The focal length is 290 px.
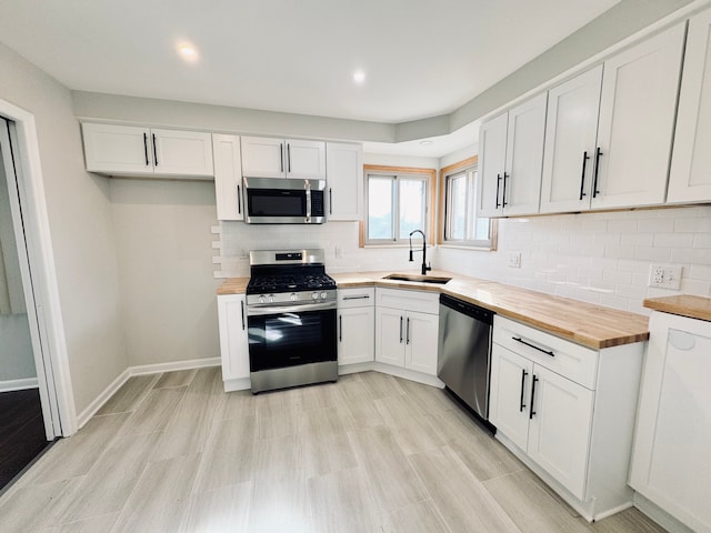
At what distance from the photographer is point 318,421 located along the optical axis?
2.16 meters

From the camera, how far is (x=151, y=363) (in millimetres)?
2936

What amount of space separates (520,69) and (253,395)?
3233 mm

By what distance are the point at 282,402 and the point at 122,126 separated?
2635 mm

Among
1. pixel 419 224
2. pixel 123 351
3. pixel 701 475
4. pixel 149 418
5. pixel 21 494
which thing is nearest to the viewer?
pixel 701 475

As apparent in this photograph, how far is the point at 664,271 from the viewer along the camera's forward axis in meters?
1.55

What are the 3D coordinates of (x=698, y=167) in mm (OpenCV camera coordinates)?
(1426, -414, 1197)

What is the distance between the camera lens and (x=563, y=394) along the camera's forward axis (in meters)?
1.44

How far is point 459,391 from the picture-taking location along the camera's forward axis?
2268 mm

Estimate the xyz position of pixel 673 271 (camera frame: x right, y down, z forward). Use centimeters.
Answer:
(168, 3, 152)

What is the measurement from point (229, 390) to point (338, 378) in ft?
3.24

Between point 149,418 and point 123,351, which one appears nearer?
point 149,418

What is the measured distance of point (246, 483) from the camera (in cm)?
162

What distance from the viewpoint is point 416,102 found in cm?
245

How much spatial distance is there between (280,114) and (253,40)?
1.00m

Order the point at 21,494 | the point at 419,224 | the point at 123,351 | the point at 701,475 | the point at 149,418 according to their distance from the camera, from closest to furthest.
the point at 701,475, the point at 21,494, the point at 149,418, the point at 123,351, the point at 419,224

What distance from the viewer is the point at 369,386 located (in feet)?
8.68

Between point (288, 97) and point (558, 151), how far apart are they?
6.60 ft

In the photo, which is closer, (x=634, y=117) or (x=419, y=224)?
(x=634, y=117)

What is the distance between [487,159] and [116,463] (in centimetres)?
337

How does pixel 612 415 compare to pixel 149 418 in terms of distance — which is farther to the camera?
pixel 149 418

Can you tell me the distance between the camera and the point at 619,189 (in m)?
1.47

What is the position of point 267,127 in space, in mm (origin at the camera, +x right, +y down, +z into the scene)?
(-805, -1271, 2623)
